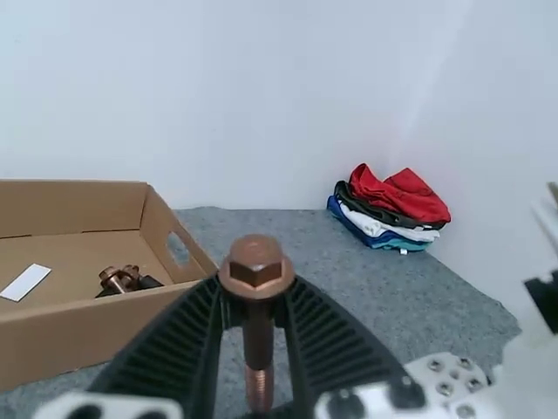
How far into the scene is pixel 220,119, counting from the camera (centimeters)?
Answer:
About 56.2 centimeters.
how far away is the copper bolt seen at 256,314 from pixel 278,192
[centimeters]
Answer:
About 59.1 centimeters.
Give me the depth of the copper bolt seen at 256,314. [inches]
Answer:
About 4.5 inches.
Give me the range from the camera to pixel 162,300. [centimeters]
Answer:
About 31.7 centimeters.
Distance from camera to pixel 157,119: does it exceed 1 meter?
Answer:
No.
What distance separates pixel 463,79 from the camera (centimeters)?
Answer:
About 72.5 centimeters.
